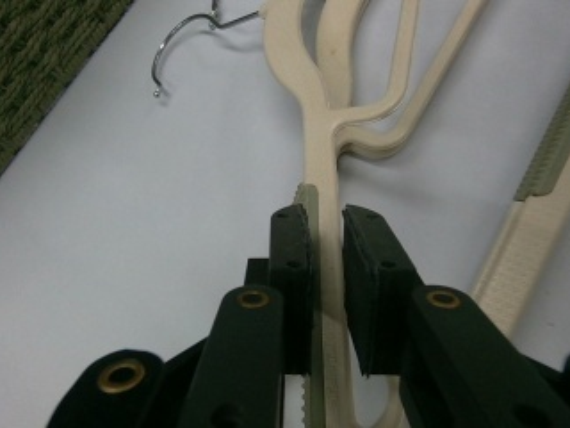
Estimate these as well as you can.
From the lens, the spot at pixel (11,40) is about 22.2 cm away.
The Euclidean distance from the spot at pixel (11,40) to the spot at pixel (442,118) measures 23.8 cm.
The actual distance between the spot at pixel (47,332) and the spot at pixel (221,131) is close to 12.9 cm.
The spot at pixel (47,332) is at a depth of 18.7 cm.
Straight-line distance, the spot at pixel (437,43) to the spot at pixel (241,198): 10.8 cm.
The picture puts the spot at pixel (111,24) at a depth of 26.0 cm.
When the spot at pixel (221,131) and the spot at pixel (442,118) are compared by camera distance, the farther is the spot at pixel (221,131).
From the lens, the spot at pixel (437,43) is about 16.5 cm away.
